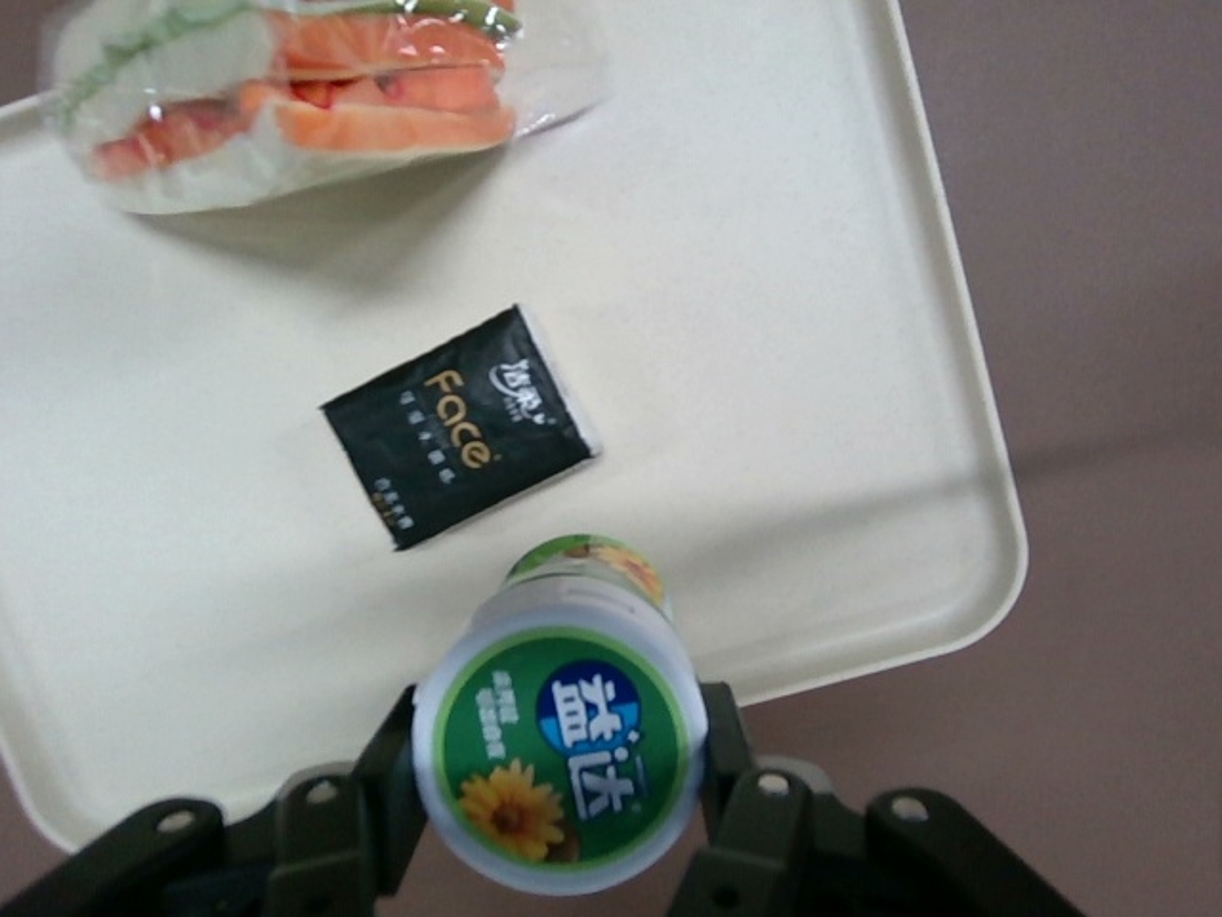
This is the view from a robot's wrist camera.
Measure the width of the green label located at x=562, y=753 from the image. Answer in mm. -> 44 mm
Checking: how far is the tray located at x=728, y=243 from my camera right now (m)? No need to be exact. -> 0.25 m
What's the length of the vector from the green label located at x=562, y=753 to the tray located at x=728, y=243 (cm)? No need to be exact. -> 18 cm
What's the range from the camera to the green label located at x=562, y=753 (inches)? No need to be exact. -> 5 in
